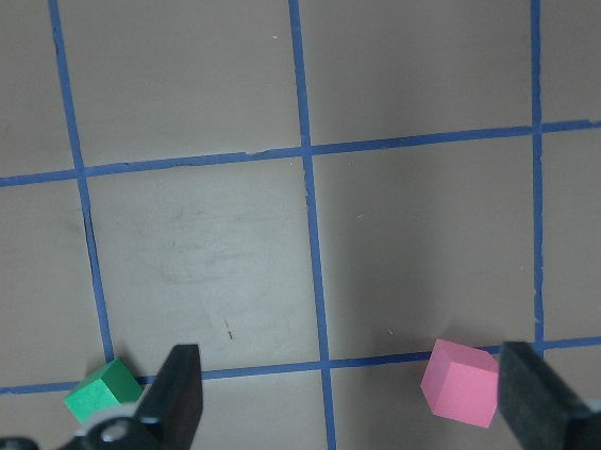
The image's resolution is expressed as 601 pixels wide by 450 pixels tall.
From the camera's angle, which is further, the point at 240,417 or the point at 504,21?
the point at 240,417

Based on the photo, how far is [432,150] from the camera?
1.682ft

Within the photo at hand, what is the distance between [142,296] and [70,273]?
0.08m

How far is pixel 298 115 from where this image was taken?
51.1 centimetres

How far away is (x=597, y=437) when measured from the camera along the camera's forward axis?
93 millimetres

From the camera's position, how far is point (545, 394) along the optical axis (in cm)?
11.3

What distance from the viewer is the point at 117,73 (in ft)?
1.67

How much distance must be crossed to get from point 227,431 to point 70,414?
0.18 metres

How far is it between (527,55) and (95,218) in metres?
0.48

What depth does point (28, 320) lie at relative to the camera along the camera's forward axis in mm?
555

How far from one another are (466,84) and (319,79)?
14.9 cm

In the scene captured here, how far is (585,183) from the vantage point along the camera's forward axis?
51.5 cm

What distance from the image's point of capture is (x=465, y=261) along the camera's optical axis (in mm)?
532

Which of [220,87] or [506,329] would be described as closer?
[220,87]

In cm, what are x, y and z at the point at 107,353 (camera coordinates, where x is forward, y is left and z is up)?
(55.9, 21.5, -14.4)

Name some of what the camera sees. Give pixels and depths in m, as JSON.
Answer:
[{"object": "pink cube", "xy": [462, 382], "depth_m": 0.485}, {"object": "green cube", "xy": [102, 392], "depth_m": 0.514}]

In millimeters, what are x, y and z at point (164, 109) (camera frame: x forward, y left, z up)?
(513, 139, 118)

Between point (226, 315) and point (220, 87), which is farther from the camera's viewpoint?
point (226, 315)
